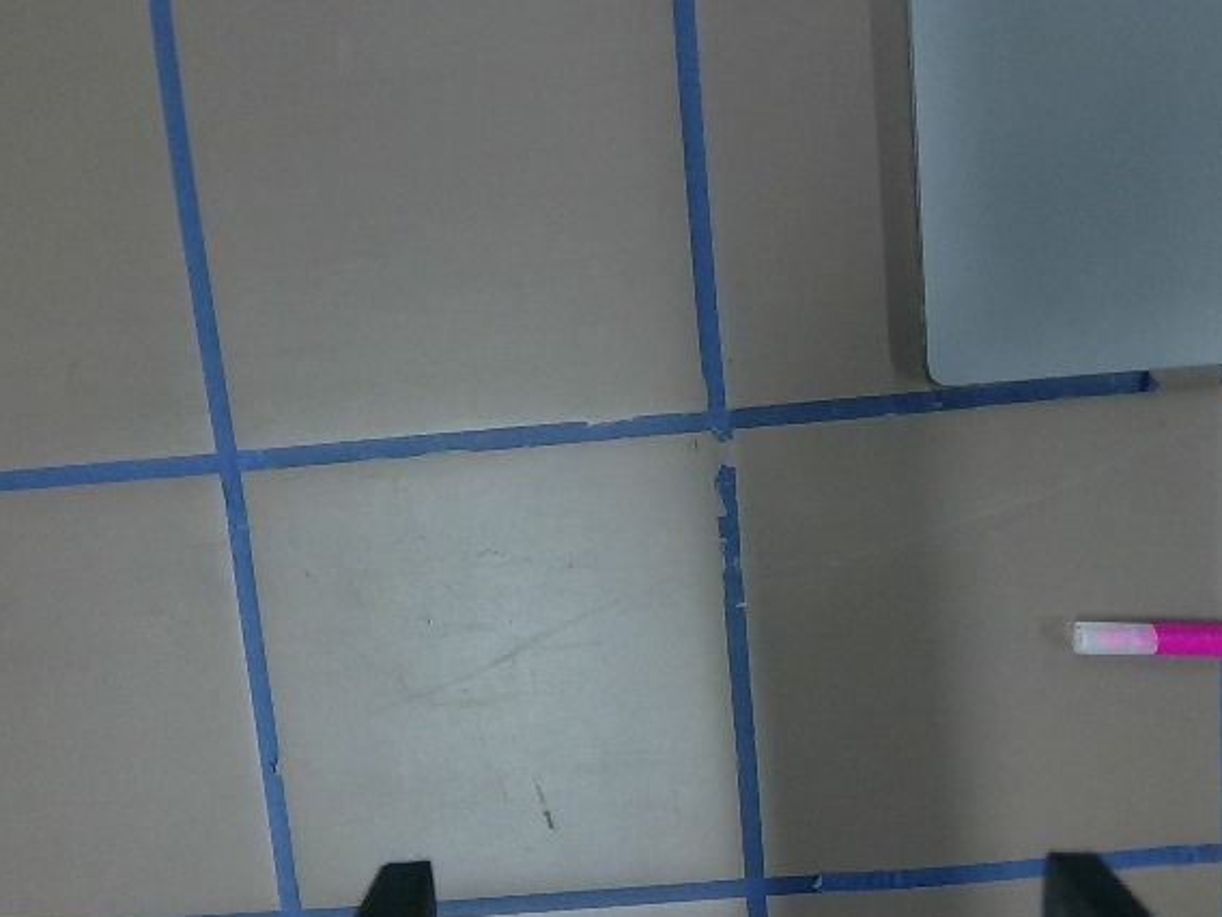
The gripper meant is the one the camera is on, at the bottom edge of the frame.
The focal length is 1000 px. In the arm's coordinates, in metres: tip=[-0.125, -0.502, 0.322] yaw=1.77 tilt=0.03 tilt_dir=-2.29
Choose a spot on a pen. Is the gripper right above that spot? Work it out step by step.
Pen: pixel (1208, 638)
Where the gripper would land: (696, 574)
Gap right in the image ≈ 0.245 m
Gap up in the image ≈ -0.034 m
Image right, in the arm's axes = (cos(yaw), sin(yaw)) = (cos(1.77), sin(1.77)) = (-0.198, 0.980)
Image up, in the arm's axes = (-sin(yaw), cos(yaw)) = (-0.980, -0.198)
Move = gap right · image right + gap up · image up = 0.245 · (-0.198, 0.980) + (-0.034) · (-0.980, -0.198) = (-0.015, 0.247) m
Target = tip + move = (-0.125, -0.502) + (-0.015, 0.247) = (-0.140, -0.255) m
Length of the move = √((-0.015)² + 0.247²) = 0.247 m
Lined up (within 0.02 m)? 0.247 ≥ 0.02, so no
